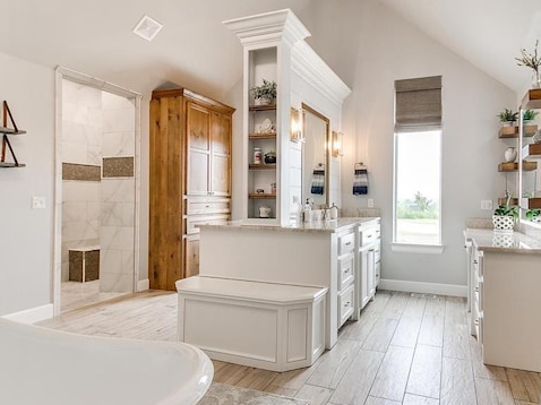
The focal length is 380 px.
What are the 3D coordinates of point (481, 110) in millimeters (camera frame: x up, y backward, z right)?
(1084, -4416, 2480)

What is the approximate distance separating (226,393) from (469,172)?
3.75 meters

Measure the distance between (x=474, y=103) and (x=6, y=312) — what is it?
5.29 m

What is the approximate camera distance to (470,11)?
3.25 metres

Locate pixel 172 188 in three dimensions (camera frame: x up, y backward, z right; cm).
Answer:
(18, -472, -121)

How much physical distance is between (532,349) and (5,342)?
3.03 m

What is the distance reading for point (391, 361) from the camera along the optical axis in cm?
270

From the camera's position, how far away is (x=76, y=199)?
5.77 meters

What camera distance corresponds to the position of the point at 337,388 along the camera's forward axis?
90.7 inches

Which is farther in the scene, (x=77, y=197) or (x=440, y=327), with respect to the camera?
(x=77, y=197)

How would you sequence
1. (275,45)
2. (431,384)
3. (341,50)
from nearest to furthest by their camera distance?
(431,384)
(275,45)
(341,50)

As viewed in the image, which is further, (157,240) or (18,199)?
(157,240)

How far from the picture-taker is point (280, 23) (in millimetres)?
3010

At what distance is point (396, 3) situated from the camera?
14.6 feet

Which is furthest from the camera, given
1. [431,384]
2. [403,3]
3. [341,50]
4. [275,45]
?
[341,50]

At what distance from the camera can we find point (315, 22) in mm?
5378

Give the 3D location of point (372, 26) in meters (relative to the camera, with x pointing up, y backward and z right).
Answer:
(2.29, -4.90, 1.33)

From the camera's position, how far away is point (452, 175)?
4.57 meters

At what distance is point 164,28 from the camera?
4.15 meters

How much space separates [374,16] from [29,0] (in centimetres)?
384

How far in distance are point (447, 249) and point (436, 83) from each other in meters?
2.04

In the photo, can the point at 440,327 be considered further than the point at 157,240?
No

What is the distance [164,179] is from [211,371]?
3.85 meters
